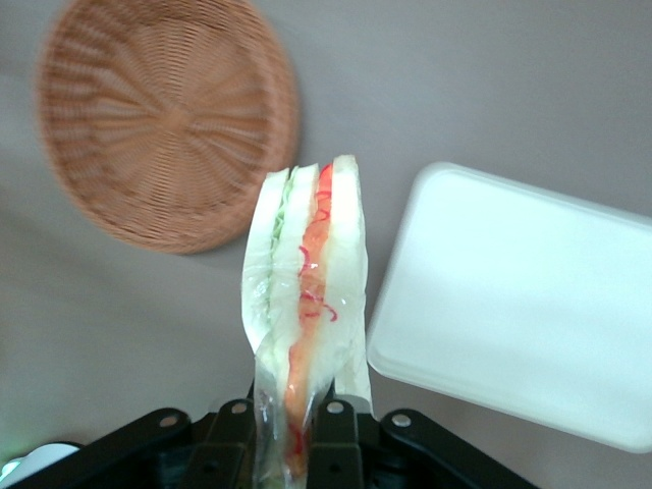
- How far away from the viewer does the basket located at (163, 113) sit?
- 18.0 inches.
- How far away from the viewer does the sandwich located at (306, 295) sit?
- 5.6 inches.
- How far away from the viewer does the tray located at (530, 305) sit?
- 18.4 inches.
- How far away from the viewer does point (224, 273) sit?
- 19.7 inches.
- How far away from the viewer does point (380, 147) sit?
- 17.8 inches.
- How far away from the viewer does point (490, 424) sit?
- 19.8 inches.
